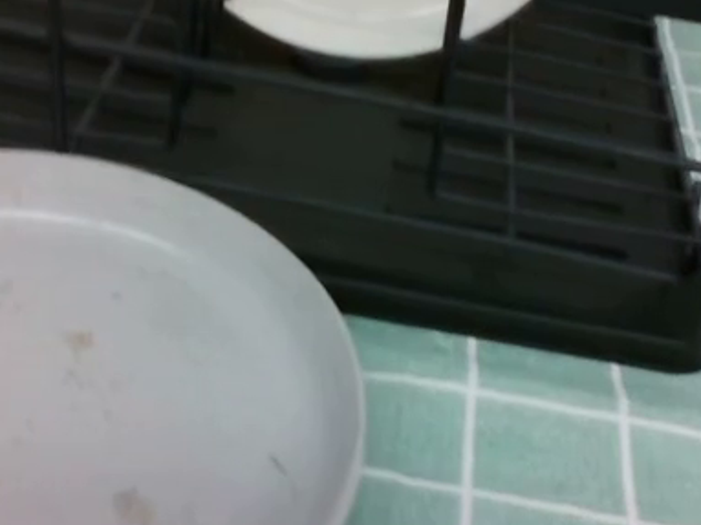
**Question:** distance the surface at (x=260, y=191) and the surface at (x=321, y=467)
[A] 116 millimetres
[B] 55 millimetres
[C] 243 millimetres
[D] 512 millimetres
**Answer:** [A] 116 millimetres

**Question:** Depth reading at the surface at (x=260, y=191)?
[A] 1076 millimetres
[B] 219 millimetres
[C] 633 millimetres
[D] 372 millimetres
**Answer:** [D] 372 millimetres

**Question:** The surface at (x=321, y=467) is how far from the camera?
[A] 1037 millimetres
[B] 290 millimetres
[C] 548 millimetres
[D] 153 millimetres
**Answer:** [B] 290 millimetres

**Question:** Looking at this photo, what's the depth of the surface at (x=619, y=264)?
[A] 588 millimetres
[B] 370 millimetres
**Answer:** [B] 370 millimetres

**Question:** I'd like the distance from the camera to the surface at (x=205, y=229).
[A] 352 millimetres
[B] 736 millimetres
**Answer:** [A] 352 millimetres

